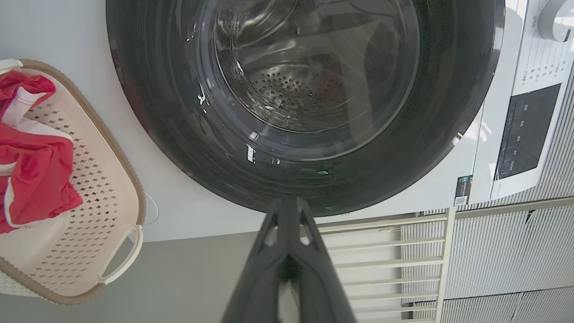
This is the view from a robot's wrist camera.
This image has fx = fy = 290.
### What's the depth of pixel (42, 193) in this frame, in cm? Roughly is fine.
approx. 34 cm

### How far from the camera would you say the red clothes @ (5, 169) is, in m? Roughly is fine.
approx. 0.31 m

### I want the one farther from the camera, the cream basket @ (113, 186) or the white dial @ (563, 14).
the cream basket

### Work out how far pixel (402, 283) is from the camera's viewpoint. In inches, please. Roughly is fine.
approx. 81 in

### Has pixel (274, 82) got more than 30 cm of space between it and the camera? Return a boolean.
true

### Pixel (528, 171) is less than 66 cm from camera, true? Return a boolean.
true

